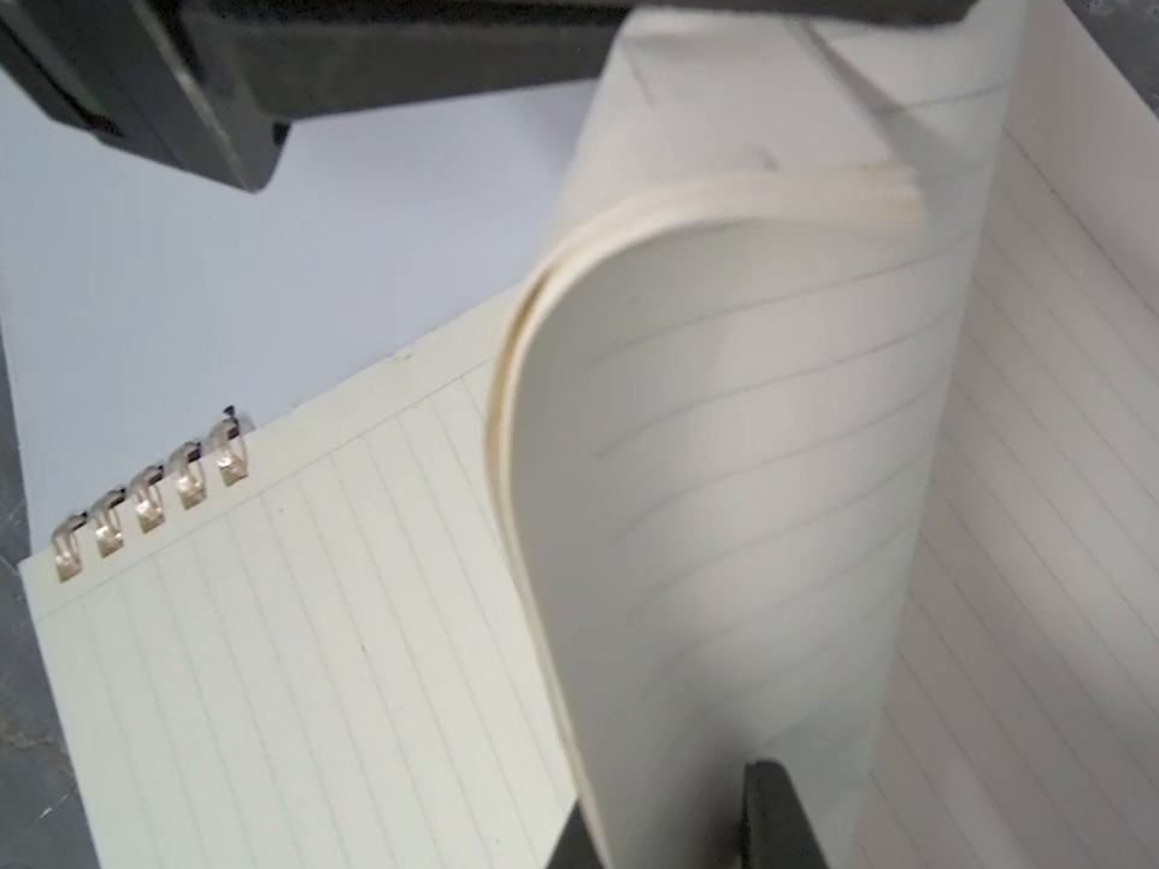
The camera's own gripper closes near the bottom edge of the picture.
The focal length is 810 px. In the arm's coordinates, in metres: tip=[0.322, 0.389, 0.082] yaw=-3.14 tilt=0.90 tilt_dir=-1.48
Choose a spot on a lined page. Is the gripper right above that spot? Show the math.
Lined page: at (289, 661)
Spot straight below the gripper: (689, 841)
Gap right in the picture ≈ -0.093 m
Gap up in the picture ≈ 0.027 m
Picture right, in the arm's axes = (cos(yaw), sin(yaw)) = (cos(-3.14), sin(-3.14)) = (-1.000, -0.002)
Picture up, in the arm's axes = (-sin(yaw), cos(yaw)) = (0.002, -1.000)
Move = gap right * picture right + gap up * picture up = -0.093 * (-1.000, -0.002) + 0.027 * (0.002, -1.000) = (0.093, -0.027) m
New position = tip + move = (0.322, 0.389) + (0.093, -0.027) = (0.415, 0.362) m
Length of the move = sqrt(0.093^2 + (-0.027)^2) = 0.097 m
Lined up (within 0.02 m)? 0.097 >= 0.02, so no
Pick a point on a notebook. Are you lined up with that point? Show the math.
Notebook: at (1012, 530)
Spot straight below the gripper: (689, 841)
Gap right in the picture ≈ 0.061 m
Gap up in the picture ≈ 0.051 m
Picture right, in the arm's axes = (cos(yaw), sin(yaw)) = (cos(-3.14), sin(-3.14)) = (-1.000, -0.002)
Picture up, in the arm's axes = (-sin(yaw), cos(yaw)) = (0.002, -1.000)
Move = gap right * picture right + gap up * picture up = 0.061 * (-1.000, -0.002) + 0.051 * (0.002, -1.000) = (-0.061, -0.051) m
New position = tip + move = (0.322, 0.389) + (-0.061, -0.051) = (0.261, 0.338) m
Length of the move = sqrt((-0.061)^2 + (-0.051)^2) = 0.080 m
Lined up (within 0.02 m)? 0.080 >= 0.02, so no
